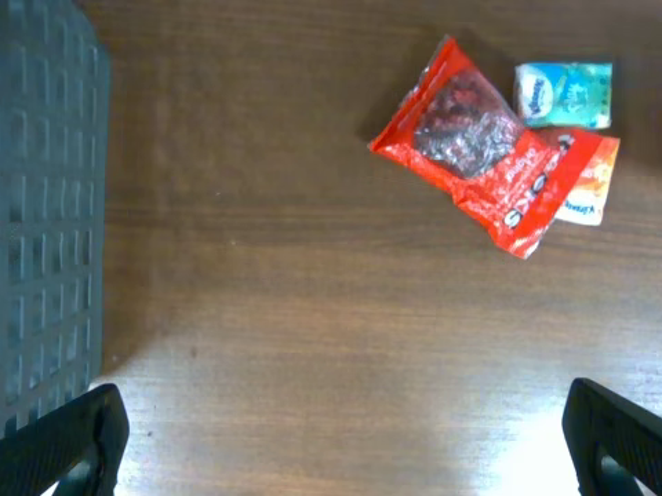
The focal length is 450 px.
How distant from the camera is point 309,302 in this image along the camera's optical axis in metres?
0.411

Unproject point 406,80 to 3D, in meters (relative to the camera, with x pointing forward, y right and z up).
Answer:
(0.394, 0.067, 0.148)

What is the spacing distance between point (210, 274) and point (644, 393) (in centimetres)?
42.0

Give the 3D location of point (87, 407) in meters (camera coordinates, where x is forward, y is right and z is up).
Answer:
(0.087, -0.046, -0.030)

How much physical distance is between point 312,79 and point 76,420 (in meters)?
0.364

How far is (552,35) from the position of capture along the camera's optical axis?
0.386 m

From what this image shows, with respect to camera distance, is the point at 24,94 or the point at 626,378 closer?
the point at 24,94

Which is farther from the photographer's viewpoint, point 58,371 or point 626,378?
point 626,378

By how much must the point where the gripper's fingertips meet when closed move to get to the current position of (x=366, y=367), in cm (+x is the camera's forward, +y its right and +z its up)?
(31.8, 3.0, -7.6)

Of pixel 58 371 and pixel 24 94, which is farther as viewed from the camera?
pixel 58 371

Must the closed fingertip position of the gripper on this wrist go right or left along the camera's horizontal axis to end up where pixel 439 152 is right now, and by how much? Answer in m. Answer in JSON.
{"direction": "right", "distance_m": 0.087}

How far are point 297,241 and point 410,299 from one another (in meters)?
0.116

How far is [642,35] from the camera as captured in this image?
38.3 cm

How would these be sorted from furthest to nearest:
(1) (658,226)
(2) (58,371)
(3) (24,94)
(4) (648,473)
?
(1) (658,226), (2) (58,371), (3) (24,94), (4) (648,473)

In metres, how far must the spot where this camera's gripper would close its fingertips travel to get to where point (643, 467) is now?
0.053

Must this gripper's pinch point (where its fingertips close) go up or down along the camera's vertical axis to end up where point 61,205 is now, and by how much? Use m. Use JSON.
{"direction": "up", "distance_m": 0.065}

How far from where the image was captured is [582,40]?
38.5 cm

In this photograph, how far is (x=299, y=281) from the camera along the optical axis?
1.345 feet

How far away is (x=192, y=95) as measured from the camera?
40.2 cm

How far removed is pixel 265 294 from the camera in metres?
0.412

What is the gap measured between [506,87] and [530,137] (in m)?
0.067

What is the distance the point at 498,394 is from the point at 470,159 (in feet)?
0.720

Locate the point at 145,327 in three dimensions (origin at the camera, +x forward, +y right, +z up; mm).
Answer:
(418, -170, -73)

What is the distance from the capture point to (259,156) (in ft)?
1.324

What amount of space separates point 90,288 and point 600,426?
0.404 m

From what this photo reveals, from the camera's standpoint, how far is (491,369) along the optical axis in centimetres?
40.9

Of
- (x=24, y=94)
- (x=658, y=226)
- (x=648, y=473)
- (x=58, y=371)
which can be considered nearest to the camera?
(x=648, y=473)
